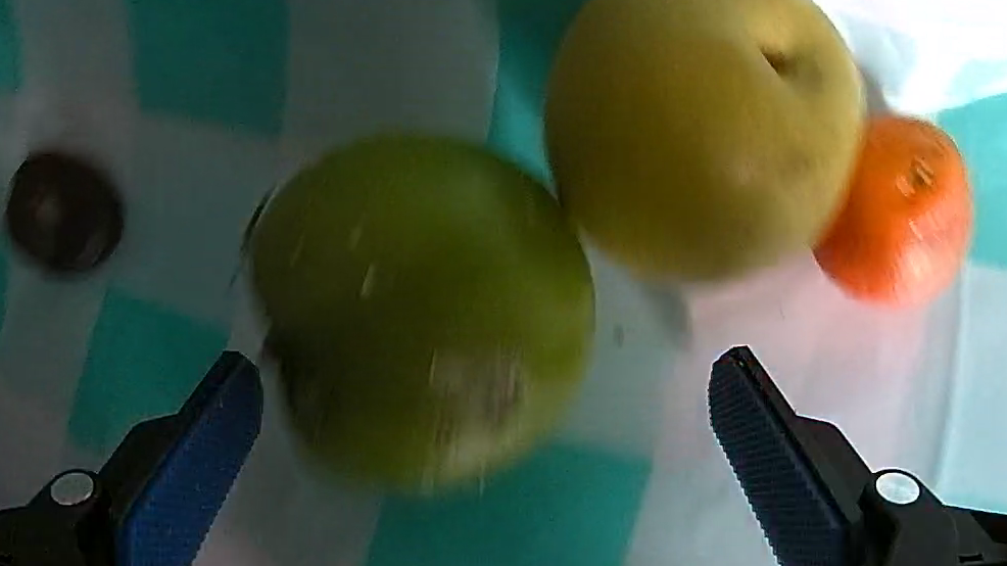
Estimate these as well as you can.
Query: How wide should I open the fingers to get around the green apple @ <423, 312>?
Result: Best guess: 5.8 centimetres.
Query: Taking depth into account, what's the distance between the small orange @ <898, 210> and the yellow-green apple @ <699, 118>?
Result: Best guess: 4.8 centimetres.
